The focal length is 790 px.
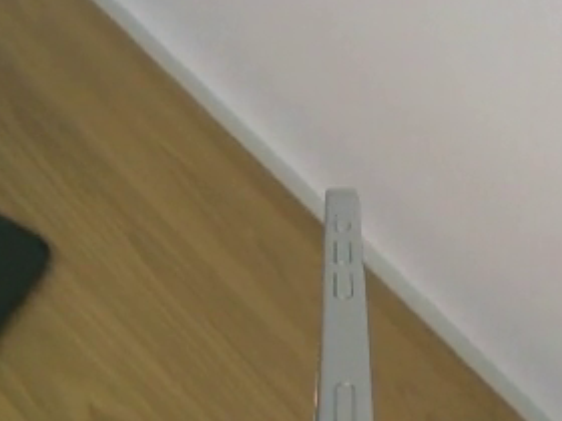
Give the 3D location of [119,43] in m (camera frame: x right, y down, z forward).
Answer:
(-0.119, -0.123, 0.614)

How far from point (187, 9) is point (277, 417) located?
0.33 metres

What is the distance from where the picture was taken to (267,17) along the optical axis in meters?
0.57

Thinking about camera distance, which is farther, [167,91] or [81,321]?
[167,91]

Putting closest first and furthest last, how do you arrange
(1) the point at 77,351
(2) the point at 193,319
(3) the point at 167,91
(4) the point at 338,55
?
(1) the point at 77,351 → (2) the point at 193,319 → (4) the point at 338,55 → (3) the point at 167,91

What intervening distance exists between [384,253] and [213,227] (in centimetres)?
13.2

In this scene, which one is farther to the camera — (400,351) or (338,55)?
(338,55)

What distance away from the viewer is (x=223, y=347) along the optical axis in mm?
460

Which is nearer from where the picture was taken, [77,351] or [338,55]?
[77,351]

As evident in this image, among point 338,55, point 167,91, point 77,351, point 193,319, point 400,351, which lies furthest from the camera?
point 167,91

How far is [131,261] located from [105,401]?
0.321 feet

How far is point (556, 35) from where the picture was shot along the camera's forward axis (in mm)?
441

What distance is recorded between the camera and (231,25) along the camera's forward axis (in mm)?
596

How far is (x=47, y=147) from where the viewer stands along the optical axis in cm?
51.5

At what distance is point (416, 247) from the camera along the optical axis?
558 mm

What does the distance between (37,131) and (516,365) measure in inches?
14.09

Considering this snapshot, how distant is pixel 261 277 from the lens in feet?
1.67

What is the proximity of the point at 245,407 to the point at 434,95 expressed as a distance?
9.04 inches

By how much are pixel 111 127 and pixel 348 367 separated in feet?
1.52

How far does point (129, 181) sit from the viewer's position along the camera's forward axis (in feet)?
1.71

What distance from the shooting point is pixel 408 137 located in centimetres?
53.0

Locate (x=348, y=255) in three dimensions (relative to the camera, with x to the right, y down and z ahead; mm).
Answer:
(13, 9, 148)

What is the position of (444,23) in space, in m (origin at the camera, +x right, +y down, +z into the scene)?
(0.100, -0.113, 0.484)
